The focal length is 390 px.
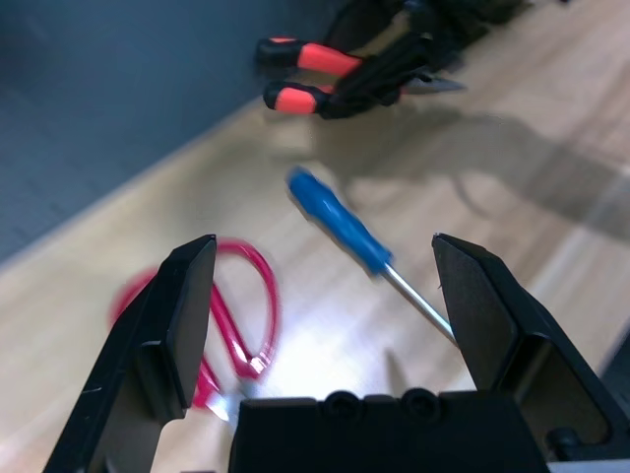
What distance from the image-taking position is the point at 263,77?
0.325 metres

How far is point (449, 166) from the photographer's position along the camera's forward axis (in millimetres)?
317

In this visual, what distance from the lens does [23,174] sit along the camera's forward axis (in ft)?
0.760

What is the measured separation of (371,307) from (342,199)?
87 mm

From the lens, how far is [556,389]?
0.077 m

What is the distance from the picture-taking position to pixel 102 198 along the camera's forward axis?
0.283 metres

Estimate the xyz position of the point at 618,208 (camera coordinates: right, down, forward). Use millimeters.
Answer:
(238, -24, 302)

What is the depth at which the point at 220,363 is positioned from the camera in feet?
0.818

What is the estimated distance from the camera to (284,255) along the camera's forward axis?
282 mm

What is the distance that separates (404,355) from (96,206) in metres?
0.241

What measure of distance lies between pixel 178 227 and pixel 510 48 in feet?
1.193

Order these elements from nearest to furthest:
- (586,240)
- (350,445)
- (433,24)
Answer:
(350,445) → (433,24) → (586,240)

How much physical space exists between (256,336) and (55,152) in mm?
169

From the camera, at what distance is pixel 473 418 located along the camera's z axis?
2.36 inches

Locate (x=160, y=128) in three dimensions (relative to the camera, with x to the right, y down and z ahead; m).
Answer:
(-0.112, -0.080, 0.282)

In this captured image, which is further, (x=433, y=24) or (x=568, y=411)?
(x=433, y=24)

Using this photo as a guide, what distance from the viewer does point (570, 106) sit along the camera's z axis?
352mm

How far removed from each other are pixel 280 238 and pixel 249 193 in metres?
0.047

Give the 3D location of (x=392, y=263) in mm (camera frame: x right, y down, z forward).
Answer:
(56, 18, 280)

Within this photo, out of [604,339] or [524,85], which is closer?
[604,339]

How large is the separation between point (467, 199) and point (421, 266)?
7.0 cm

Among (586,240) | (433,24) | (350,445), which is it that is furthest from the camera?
(586,240)
